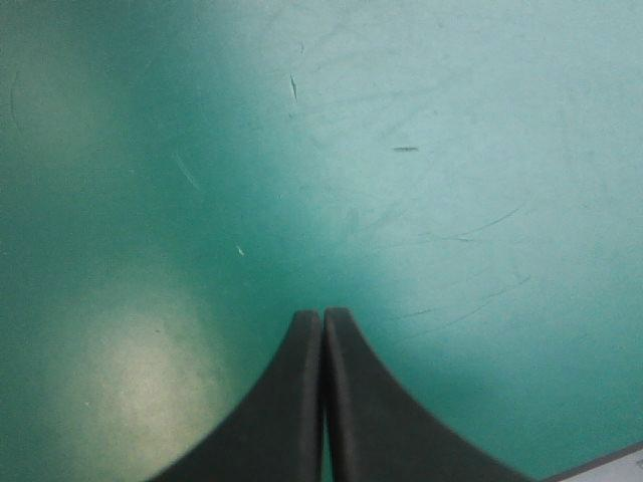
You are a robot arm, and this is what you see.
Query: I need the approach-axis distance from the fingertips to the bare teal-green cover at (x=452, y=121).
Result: Approximately 88 mm
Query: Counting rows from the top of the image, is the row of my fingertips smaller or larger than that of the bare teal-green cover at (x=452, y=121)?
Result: Larger
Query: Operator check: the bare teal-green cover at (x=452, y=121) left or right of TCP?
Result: Right
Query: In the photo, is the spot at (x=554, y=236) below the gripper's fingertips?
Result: No
